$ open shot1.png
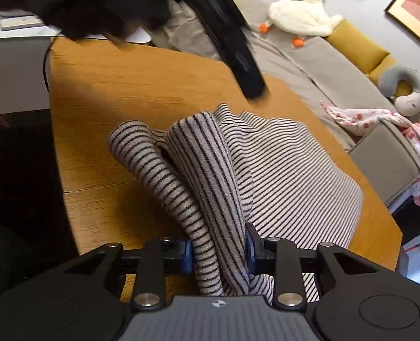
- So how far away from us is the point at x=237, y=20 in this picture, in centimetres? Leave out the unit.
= 11.5
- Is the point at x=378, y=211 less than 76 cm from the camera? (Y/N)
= Y.
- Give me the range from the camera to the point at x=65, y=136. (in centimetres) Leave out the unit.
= 18.0
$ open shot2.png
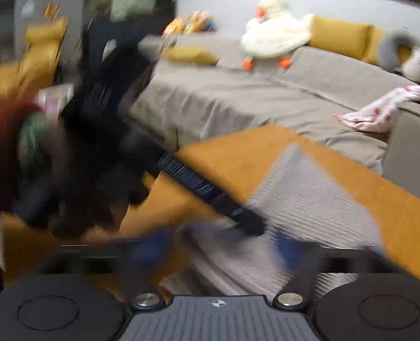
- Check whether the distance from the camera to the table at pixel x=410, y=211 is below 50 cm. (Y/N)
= Y.
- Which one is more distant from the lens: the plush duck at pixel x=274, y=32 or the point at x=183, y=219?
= plush duck at pixel x=274, y=32
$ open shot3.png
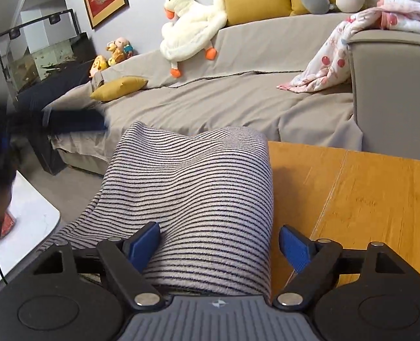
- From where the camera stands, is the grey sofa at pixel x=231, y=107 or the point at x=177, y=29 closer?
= grey sofa at pixel x=231, y=107
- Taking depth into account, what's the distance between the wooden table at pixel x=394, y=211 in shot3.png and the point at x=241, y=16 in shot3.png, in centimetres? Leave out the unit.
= 132.4
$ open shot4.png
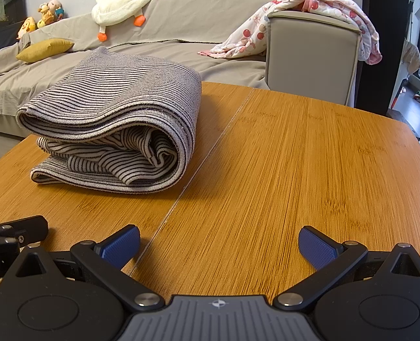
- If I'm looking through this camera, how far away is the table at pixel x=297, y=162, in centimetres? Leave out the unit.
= 21.9
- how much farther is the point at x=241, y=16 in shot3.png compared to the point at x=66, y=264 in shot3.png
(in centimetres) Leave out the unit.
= 108.0
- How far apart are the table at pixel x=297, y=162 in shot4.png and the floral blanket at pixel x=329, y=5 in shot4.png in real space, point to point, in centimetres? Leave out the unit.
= 62.4
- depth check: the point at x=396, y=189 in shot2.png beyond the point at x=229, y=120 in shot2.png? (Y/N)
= N.
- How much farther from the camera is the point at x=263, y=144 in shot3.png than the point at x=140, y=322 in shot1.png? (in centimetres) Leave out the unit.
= 14.1
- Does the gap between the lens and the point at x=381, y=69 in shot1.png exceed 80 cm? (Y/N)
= Y.
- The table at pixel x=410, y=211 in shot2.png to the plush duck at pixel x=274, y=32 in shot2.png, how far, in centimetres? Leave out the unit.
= 146.5
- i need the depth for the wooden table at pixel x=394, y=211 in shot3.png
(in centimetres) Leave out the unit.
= 17.0
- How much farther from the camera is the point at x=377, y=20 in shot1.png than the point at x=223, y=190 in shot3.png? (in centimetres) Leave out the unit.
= 99.7
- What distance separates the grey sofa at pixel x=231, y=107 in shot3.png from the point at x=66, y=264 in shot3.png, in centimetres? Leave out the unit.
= 73.4
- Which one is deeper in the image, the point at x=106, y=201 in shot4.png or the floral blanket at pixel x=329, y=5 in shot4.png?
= floral blanket at pixel x=329, y=5 in shot4.png
